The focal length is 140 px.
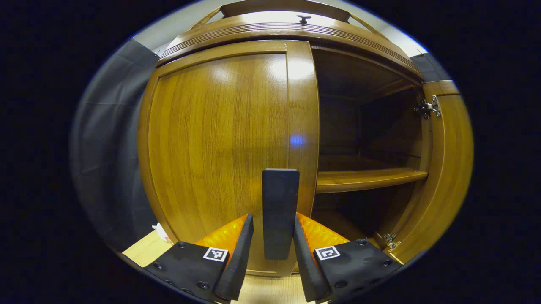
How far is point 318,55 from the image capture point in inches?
6.23

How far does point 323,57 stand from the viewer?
0.16 meters
